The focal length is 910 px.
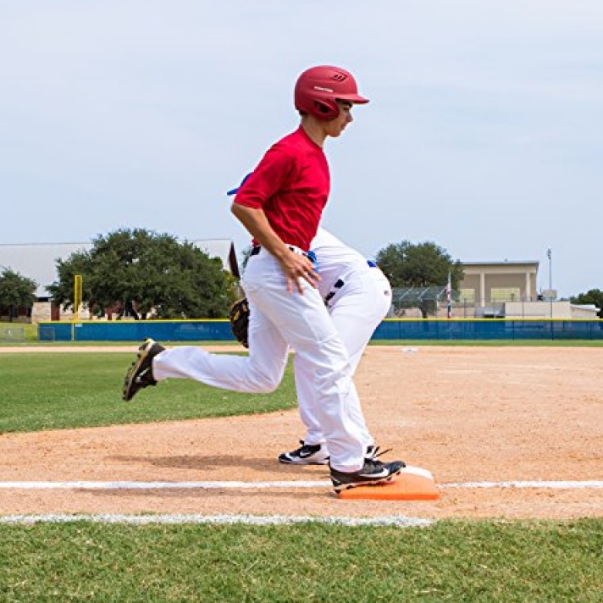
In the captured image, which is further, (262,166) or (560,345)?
(560,345)

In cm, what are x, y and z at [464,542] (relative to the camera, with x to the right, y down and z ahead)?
(58, 85, 325)

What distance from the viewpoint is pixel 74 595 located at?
2.75 meters

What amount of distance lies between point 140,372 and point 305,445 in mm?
1130

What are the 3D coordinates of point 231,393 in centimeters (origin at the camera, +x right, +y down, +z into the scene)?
(-91, 119, 1189)

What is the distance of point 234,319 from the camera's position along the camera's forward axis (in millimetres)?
5366

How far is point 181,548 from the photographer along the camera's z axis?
3.20 meters

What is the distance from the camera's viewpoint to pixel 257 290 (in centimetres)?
455

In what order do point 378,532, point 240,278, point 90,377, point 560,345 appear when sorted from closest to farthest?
point 378,532
point 240,278
point 90,377
point 560,345

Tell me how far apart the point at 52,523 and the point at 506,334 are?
4444cm

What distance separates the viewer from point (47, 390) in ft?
42.7

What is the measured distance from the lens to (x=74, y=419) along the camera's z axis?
8.19 m

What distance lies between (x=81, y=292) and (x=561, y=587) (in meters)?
66.7

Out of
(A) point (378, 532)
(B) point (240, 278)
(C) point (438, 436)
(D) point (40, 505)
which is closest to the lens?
(A) point (378, 532)

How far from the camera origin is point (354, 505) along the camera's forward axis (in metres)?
4.22

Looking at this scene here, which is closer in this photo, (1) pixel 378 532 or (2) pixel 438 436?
(1) pixel 378 532

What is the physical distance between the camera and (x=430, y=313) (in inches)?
2101

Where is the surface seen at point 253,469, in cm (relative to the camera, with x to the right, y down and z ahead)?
(-28, 99, 541)

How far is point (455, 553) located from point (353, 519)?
668 mm

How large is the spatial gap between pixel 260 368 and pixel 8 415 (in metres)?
5.07

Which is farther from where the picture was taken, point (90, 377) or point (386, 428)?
point (90, 377)

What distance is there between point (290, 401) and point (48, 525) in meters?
6.47

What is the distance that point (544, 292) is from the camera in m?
76.8
